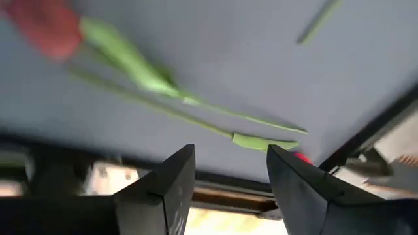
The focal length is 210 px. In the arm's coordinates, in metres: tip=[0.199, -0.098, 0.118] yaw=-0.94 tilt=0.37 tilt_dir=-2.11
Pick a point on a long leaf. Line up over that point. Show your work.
Long leaf: pixel (130, 68)
Spot straight below the gripper: (202, 52)
Error right in the image: about -0.072 m
Error up in the image: about -0.011 m
Image right, in the arm's axes = (cos(yaw), sin(yaw)) = (cos(-0.94), sin(-0.94)) = (0.590, -0.808)
Image up, in the arm's axes = (-sin(yaw), cos(yaw)) = (0.808, 0.590)
Move = error right * image right + error up * image up = -0.072 * (0.590, -0.808) + (-0.011) * (0.808, 0.590) = (-0.051, 0.052) m
Goal = tip + move = (0.199, -0.098) + (-0.051, 0.052) = (0.148, -0.046) m
Length of the move = sqrt((-0.051)^2 + 0.052^2) = 0.073 m
Lined up before the move (within 0.02 m)? 0.073 >= 0.02, so no
